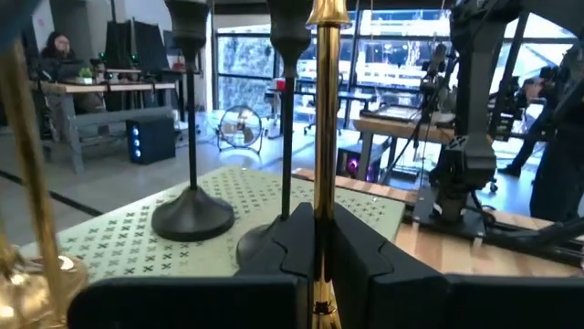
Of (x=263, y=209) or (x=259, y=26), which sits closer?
(x=263, y=209)

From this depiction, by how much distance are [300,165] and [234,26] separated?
113.69 inches

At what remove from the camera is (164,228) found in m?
0.235

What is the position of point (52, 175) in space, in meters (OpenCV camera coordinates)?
(-2.546, 0.080, 3.079)

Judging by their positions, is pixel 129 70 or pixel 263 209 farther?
pixel 129 70

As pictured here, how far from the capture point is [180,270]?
0.669 feet

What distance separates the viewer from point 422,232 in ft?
1.904

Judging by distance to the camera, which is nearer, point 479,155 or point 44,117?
point 479,155

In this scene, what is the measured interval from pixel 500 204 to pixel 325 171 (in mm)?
3280

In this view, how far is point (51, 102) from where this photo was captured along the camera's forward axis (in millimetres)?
3205

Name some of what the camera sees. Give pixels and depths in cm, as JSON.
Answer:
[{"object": "thin gold stem", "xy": [321, 145], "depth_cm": 9.0}]

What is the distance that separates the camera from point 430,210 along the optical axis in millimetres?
618

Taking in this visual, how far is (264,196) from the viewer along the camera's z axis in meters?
0.325

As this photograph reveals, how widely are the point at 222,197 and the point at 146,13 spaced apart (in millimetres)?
5200

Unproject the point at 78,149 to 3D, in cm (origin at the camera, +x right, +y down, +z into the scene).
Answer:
(-236.1, -19.7, 319.8)

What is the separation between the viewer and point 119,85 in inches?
126.54

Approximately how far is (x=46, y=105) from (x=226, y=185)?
402.7 cm

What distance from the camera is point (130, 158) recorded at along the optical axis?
12.115 ft
